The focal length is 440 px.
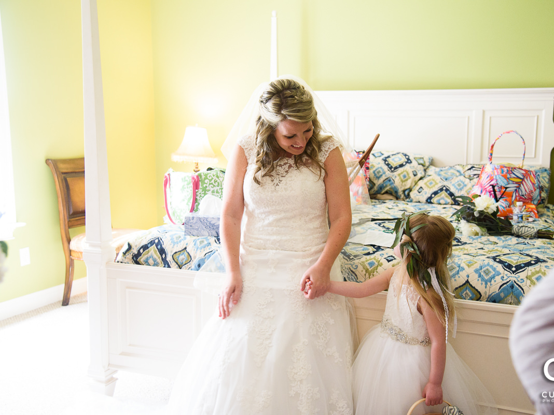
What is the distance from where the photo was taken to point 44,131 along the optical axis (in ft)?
10.7

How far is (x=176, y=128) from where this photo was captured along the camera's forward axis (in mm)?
4294

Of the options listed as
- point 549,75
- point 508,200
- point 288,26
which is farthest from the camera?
point 288,26

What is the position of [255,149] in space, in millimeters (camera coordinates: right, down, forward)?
(-80, -216, 1653)

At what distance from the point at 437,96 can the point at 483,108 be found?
345 mm

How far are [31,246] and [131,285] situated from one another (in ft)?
5.40

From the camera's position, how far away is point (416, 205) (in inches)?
113

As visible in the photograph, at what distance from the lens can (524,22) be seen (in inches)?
124

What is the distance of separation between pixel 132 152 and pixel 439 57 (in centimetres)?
274

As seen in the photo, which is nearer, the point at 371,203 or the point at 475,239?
the point at 475,239

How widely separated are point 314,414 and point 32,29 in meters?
3.18

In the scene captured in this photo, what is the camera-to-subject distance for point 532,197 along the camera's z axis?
2.64 meters

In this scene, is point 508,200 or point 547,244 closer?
point 547,244

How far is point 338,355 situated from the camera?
1416mm

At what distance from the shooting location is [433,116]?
339 centimetres

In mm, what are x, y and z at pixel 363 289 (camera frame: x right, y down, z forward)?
(288, 271, 1456)

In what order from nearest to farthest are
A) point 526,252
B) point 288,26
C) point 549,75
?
point 526,252, point 549,75, point 288,26

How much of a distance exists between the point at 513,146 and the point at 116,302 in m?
2.87

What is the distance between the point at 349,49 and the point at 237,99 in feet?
3.55

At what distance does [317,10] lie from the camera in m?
3.68

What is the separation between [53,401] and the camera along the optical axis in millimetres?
2091

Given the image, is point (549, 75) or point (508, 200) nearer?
point (508, 200)

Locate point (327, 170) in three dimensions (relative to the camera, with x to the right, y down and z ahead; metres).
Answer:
(0.18, -0.14, 1.60)
